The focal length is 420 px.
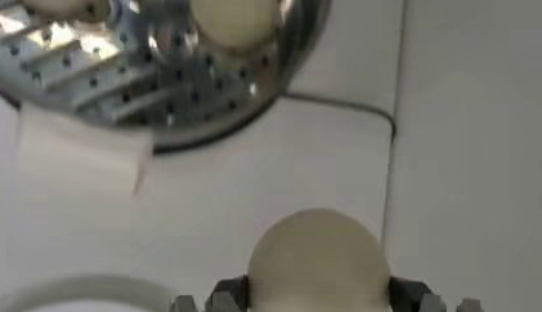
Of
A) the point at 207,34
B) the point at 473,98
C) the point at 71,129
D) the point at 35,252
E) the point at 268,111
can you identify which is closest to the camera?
the point at 71,129

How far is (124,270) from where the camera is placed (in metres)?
0.468

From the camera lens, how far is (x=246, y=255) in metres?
0.502

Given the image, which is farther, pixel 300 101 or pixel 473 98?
pixel 473 98

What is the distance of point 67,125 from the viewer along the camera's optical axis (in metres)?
0.342

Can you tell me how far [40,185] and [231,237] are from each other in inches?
8.37

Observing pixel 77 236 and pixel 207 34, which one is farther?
pixel 77 236

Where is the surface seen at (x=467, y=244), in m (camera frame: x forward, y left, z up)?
(0.582, -0.285, -0.127)

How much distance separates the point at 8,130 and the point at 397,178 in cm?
46.7

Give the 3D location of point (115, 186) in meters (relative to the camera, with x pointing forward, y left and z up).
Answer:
(0.364, 0.131, -0.026)

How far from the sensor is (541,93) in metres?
0.669

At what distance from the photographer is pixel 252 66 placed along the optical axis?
40.8 centimetres

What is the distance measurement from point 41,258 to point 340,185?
0.353m

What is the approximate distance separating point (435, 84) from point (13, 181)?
551 mm

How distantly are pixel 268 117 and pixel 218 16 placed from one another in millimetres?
191

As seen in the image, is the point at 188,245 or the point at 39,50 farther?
the point at 188,245

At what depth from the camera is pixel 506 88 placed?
25.63 inches

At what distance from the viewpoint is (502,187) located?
24.23 inches

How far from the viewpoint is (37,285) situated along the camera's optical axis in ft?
1.462

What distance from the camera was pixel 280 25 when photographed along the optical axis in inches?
15.92

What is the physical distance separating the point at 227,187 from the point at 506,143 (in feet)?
1.439

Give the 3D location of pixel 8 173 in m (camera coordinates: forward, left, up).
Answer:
(0.461, 0.276, -0.019)

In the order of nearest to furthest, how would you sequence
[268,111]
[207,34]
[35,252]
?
1. [207,34]
2. [35,252]
3. [268,111]
